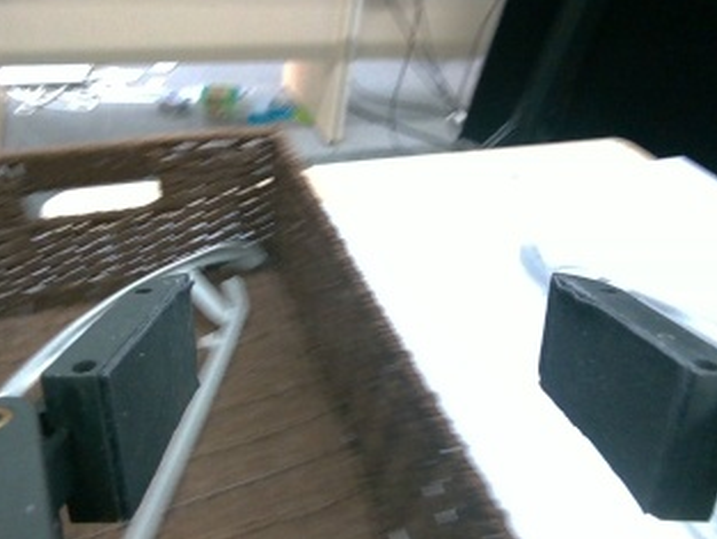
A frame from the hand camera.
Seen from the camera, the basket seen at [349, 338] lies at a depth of 11.2 inches.
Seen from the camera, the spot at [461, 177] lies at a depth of 24.5 inches.
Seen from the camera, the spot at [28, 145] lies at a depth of 65.5 inches.
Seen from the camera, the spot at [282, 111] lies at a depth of 82.1 inches.
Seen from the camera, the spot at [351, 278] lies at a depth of 10.6 inches.
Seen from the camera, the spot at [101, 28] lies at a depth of 55.2 inches.
